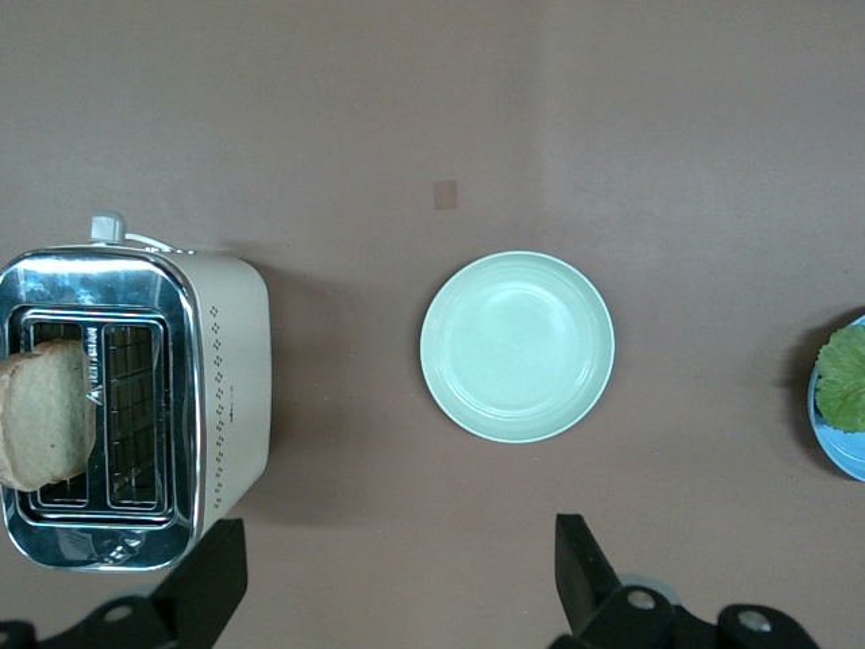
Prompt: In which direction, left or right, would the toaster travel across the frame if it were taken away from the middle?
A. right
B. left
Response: B

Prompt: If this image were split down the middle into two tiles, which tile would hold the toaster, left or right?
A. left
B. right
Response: A

